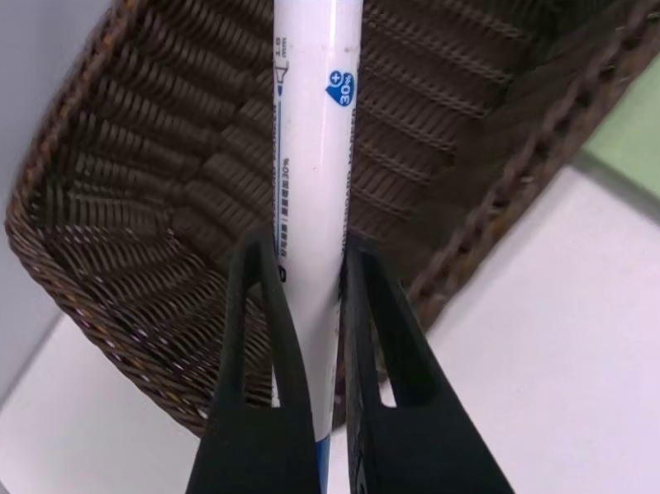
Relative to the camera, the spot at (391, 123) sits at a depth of 30.5 centimeters.
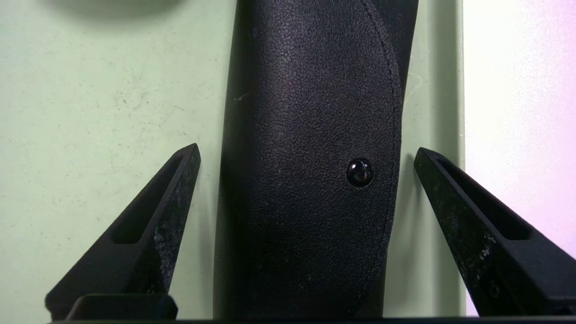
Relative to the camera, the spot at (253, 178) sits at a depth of 10.2 centimeters.
